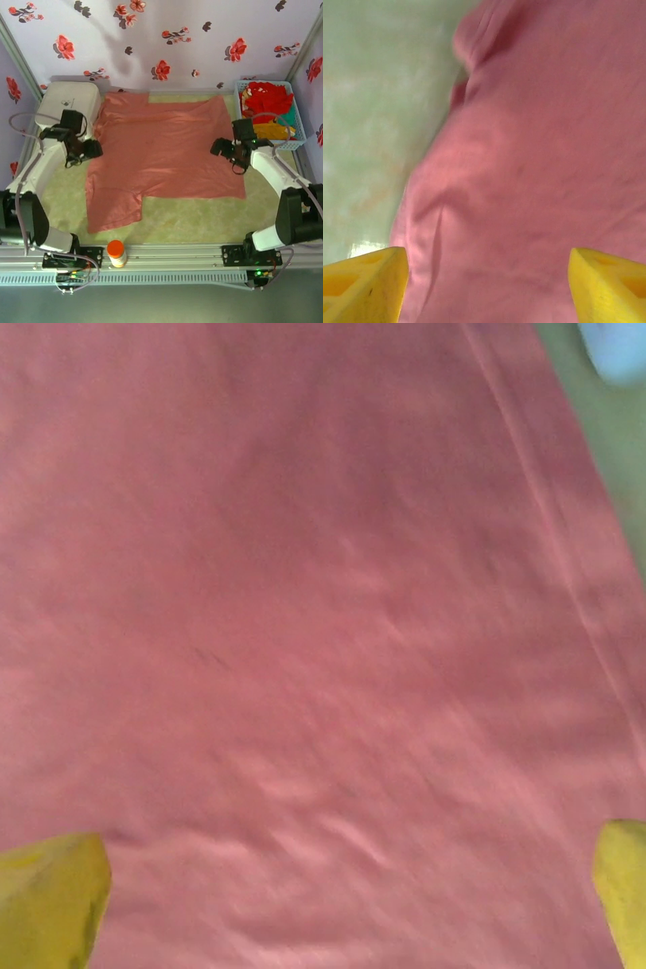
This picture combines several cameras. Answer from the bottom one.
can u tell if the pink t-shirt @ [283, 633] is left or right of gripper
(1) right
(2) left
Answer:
2
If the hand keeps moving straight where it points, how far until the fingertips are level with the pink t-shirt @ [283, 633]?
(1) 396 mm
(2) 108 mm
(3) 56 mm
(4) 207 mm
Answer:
2
